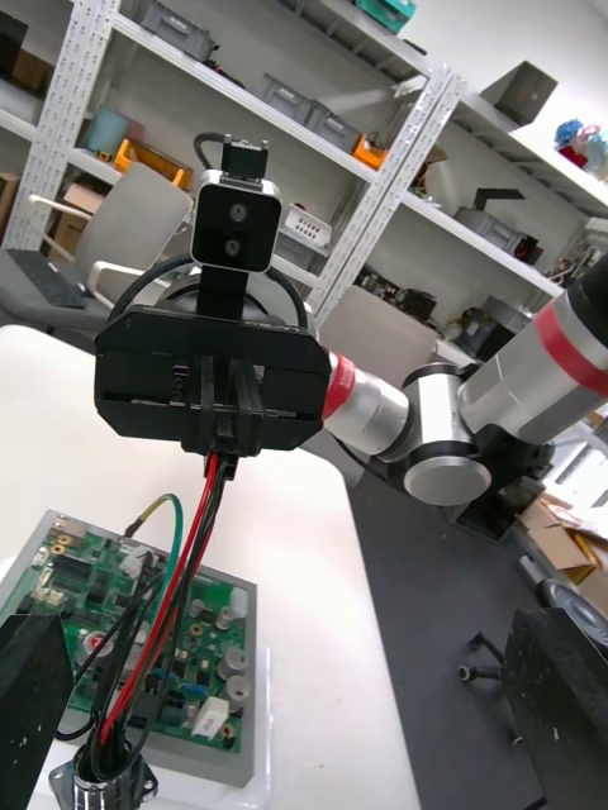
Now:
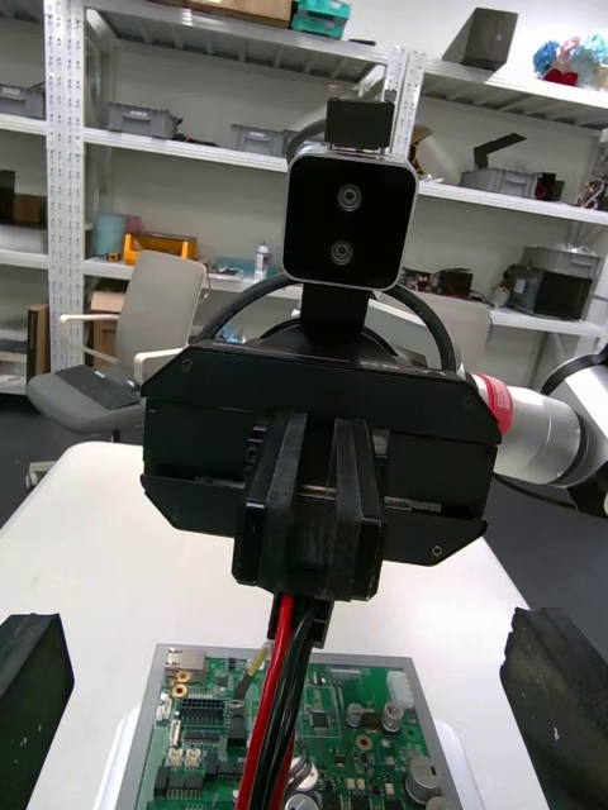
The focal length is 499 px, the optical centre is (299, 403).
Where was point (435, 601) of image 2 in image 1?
[295, 564]
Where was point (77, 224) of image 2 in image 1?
[78, 109]
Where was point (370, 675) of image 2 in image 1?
[219, 586]
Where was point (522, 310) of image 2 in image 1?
[466, 351]
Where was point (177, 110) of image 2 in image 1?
[218, 36]
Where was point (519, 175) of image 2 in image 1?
[507, 229]
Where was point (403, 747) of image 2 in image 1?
[226, 641]
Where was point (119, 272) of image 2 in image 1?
[105, 174]
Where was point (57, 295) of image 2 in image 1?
[33, 172]
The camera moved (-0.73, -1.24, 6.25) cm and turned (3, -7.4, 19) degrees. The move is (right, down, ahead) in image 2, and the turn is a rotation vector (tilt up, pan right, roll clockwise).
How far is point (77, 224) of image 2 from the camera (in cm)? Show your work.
Same point in image 1: (78, 109)
Lens distortion: small
Without the rotation = (78, 109) rotated by (-3, 7.4, -19) degrees = (83, 228)
Parallax in x = 83 - 77 = 6 px, too small to triangulate
Estimated depth ~ 230.1 cm
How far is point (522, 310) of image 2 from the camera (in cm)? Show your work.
Same point in image 1: (466, 351)
Lens distortion: small
Without the rotation = (466, 351) rotated by (-3, 7.4, -19) degrees = (515, 310)
Parallax in x = 515 - 522 = -7 px, too small to triangulate
Estimated depth ~ 274.9 cm
